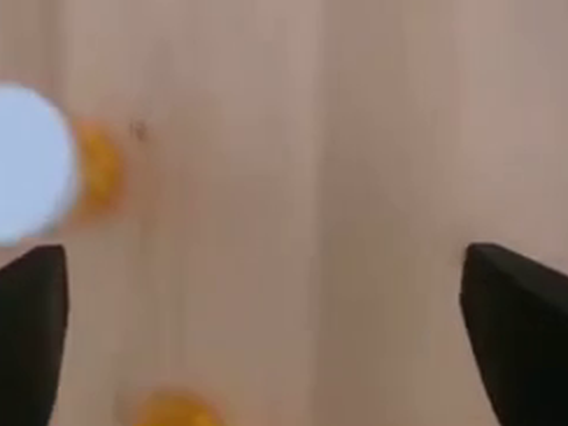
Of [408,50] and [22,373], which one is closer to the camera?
[22,373]

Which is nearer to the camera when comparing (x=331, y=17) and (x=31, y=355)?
(x=31, y=355)

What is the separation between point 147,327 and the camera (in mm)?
264

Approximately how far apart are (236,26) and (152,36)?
0.099 ft

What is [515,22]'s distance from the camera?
0.845 feet

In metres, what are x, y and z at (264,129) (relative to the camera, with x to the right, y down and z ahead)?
(-0.007, -0.029, 0.261)

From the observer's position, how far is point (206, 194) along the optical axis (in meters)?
0.262

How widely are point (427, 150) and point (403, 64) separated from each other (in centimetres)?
3.0

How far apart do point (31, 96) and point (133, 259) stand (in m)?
0.081

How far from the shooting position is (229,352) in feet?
0.862

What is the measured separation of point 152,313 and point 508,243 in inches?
4.80

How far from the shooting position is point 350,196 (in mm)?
261

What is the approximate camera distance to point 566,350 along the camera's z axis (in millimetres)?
87

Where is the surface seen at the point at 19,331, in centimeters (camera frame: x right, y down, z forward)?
(-3.0, 1.3, 8.3)

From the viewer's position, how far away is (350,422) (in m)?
0.262

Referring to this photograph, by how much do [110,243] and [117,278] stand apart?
1.2cm

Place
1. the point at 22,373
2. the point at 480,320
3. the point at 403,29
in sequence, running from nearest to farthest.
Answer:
the point at 22,373, the point at 480,320, the point at 403,29

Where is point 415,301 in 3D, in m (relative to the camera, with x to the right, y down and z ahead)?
(0.043, 0.029, 0.260)

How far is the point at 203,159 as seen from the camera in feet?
0.860

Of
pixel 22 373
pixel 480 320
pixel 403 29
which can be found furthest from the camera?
pixel 403 29

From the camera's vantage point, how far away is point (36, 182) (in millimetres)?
199

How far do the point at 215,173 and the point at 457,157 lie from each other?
0.082m

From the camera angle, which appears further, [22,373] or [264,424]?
[264,424]
